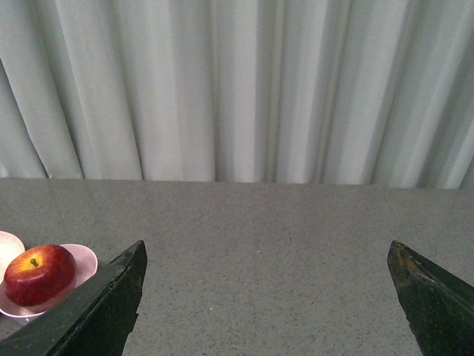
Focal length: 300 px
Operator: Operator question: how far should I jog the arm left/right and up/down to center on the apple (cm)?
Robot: Left: 25 centimeters, then down: 21 centimeters
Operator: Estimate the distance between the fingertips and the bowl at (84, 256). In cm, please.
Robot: Approx. 42 centimeters
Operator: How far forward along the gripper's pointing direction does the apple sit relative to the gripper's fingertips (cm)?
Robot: Approx. 18 centimeters
